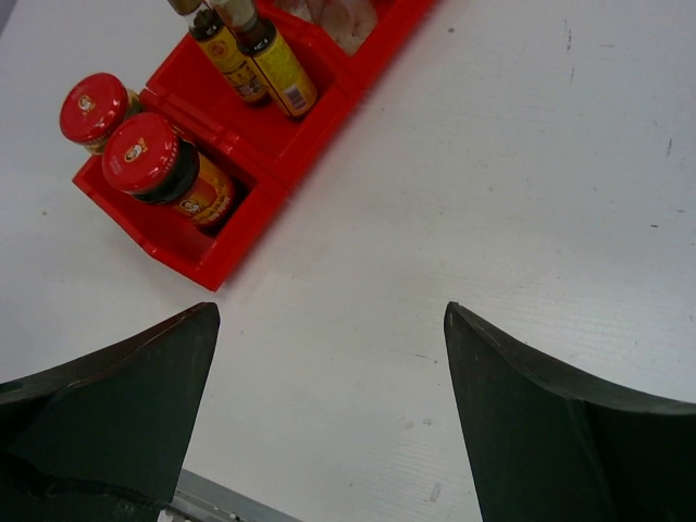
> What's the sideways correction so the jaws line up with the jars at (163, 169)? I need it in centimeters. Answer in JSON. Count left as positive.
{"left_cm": 13.3}
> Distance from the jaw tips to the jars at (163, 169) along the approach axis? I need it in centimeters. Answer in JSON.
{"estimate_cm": 17.6}
